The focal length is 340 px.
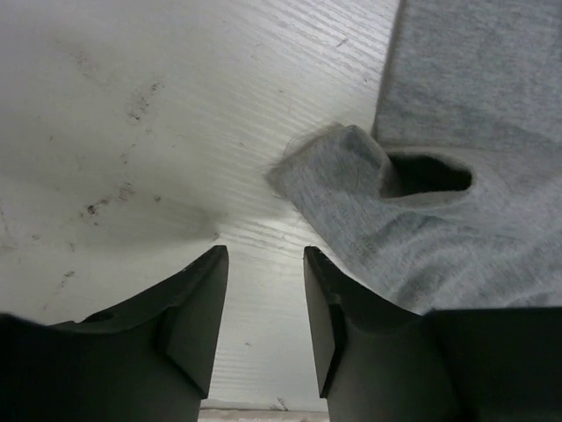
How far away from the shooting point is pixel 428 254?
20.3 cm

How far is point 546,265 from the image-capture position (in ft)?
0.746

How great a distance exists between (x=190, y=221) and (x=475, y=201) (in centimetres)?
11.3

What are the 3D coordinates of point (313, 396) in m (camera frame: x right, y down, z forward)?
(0.027, 0.125, 0.235)

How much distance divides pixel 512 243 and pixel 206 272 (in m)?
0.198

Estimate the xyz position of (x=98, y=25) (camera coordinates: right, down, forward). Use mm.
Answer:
(-60, -65, 116)

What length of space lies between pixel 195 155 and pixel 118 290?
7.5 centimetres

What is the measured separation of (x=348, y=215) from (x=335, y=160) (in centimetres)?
3.2

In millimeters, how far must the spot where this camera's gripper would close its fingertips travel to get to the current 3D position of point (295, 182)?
36

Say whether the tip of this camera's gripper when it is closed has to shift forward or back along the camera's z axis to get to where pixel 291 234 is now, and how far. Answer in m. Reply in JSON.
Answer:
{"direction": "forward", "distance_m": 0.023}

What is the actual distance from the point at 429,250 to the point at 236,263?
0.115 m

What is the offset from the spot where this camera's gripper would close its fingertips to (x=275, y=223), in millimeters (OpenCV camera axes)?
(5, -13, 18)

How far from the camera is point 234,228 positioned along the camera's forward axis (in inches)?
6.40

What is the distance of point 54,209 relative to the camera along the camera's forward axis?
0.451ft

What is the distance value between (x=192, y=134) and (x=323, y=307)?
0.302ft

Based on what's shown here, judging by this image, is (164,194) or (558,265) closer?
(164,194)

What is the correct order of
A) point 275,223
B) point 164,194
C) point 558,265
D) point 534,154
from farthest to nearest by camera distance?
point 558,265 > point 534,154 > point 275,223 > point 164,194

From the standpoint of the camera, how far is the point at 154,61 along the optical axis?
0.409 ft

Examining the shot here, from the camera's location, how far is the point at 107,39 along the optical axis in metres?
0.118

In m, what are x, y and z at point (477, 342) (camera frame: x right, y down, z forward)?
(0.019, 0.012, 0.031)

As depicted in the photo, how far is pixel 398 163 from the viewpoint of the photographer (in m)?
0.145

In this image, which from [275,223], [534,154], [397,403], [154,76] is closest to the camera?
[397,403]

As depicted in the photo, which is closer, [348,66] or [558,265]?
[348,66]

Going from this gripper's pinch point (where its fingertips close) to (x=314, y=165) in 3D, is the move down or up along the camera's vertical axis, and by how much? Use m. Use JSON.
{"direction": "up", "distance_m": 0.039}

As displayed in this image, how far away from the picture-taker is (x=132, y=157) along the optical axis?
0.137 meters

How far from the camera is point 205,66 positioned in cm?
13.0

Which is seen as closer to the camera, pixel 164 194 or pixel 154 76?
pixel 154 76
